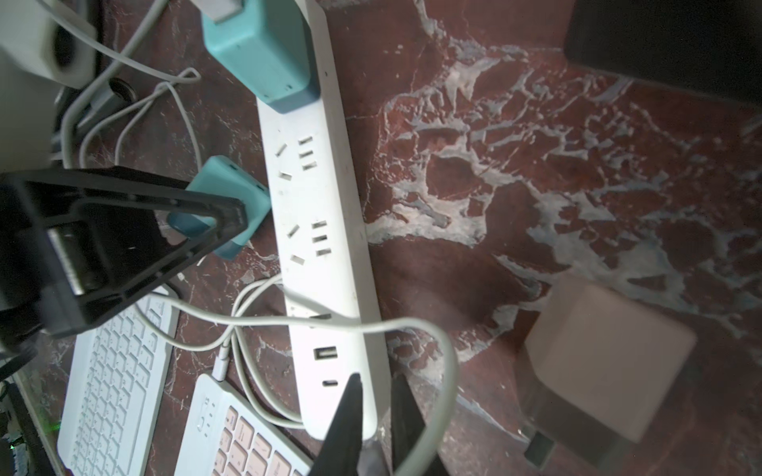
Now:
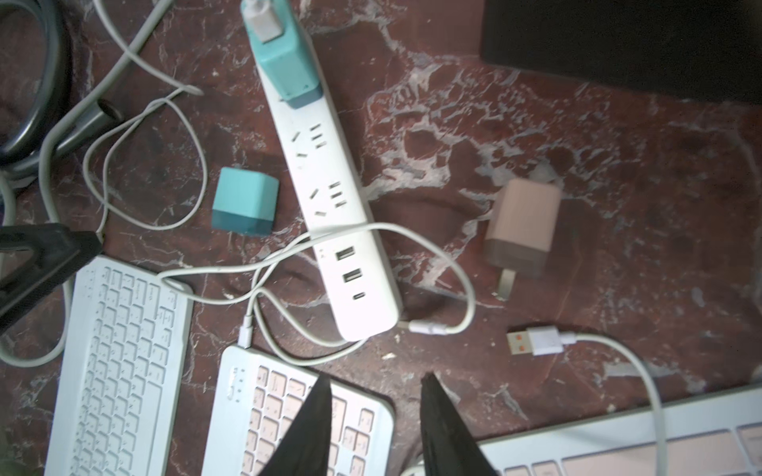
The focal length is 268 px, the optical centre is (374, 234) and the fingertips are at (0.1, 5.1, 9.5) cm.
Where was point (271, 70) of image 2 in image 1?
[230, 63]
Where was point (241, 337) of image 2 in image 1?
[215, 369]
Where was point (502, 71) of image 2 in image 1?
[599, 79]
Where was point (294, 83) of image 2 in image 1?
[270, 81]
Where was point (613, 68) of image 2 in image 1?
out of view
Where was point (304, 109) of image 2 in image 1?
[293, 114]
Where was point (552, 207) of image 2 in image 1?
[671, 371]
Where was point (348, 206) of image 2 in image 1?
[333, 257]
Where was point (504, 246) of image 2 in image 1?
[551, 403]
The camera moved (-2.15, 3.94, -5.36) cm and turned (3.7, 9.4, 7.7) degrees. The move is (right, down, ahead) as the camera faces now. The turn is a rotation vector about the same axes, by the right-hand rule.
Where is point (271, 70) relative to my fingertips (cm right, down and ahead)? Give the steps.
Match in image 1: (230, 63)
Lens distortion: small
Corrected for the turn = (230, 63) rotated by (-3.7, -9.4, -7.7) degrees = (151, 93)
Disparity in x = 151 − 271 = -120 px
Pixels from centre = 151 − 374 = -223 px
Depth = (focal length × move right − pixels from centre × move ahead) / disparity = (268 × (-2.15) − (-223) × (-5.36)) / (-120) = (-576.2 − 1195.28) / (-120) = -1771.48 / (-120) = 14.8 cm
Right of the camera ≈ -5.7 cm
Down from the camera ≈ -8.5 cm
Offset = (right, down, depth) − fingertips = (-5.7, -8.5, 14.8) − (0.1, 5.1, 9.5) = (-5.8, -13.6, 5.3) cm
If I closed now, would that point be between the fingertips? no
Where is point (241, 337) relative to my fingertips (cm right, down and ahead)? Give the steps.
Match in image 1: (215, 369)
Lens distortion: small
Corrected for the turn = (215, 369) rotated by (-3.7, -9.4, -7.7) degrees = (165, 437)
Disparity in y = 437 − 337 = 100 px
Pixels from centre = 437 − 234 = 203 px
Depth = (focal length × move down − pixels from centre × move ahead) / disparity = (268 × 3.94 − 203 × (-5.36)) / 100 = (1055.92 − (-1088.08)) / 100 = 2144 / 100 = 21.4 cm
Right of the camera ≈ -10.6 cm
Down from the camera ≈ 7.8 cm
Offset = (right, down, depth) − fingertips = (-10.6, 7.8, 21.4) − (0.1, 5.1, 9.5) = (-10.7, 2.7, 11.9) cm
If I closed now, would that point be between the fingertips? no
